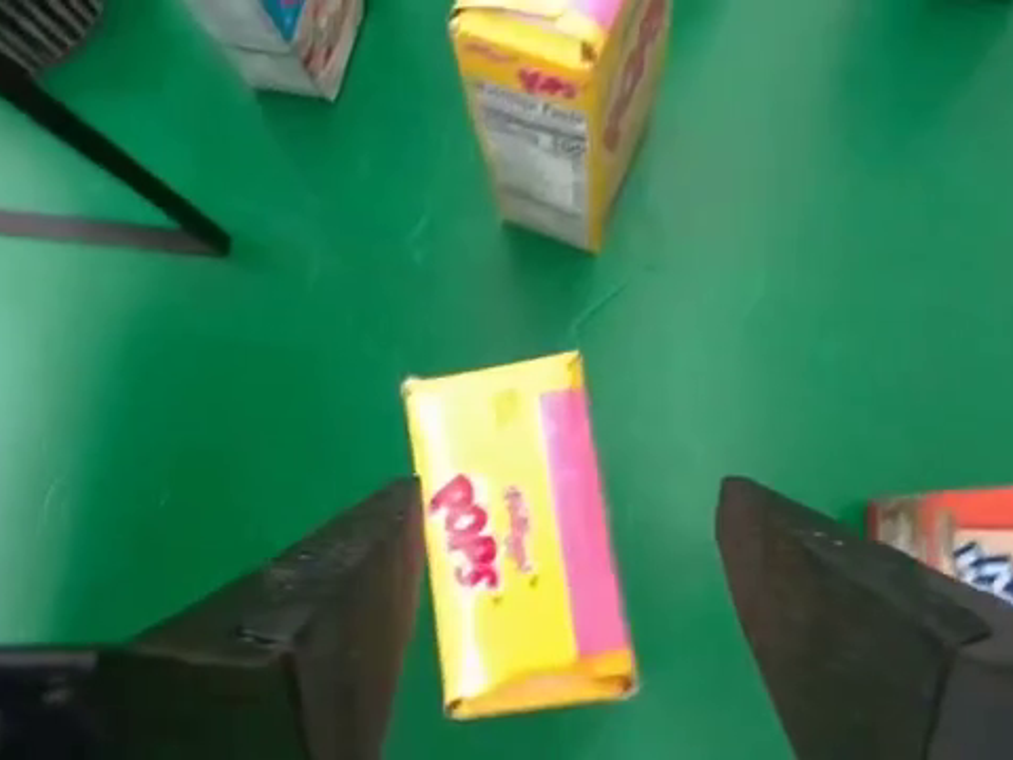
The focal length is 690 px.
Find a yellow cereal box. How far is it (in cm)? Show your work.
Location: (530, 619)
Edges: (498, 368), (542, 705)
Apparent span = √((542 − 498)² + (705 − 368)²) = 340 px
True span ≈ 6.9 cm
Depth = focal length × true span ÷ apparent span = 690 × 6.9 ÷ 340 = 14.0 cm
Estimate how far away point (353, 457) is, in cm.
27.5
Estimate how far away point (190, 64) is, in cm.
31.7
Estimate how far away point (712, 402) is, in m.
0.263
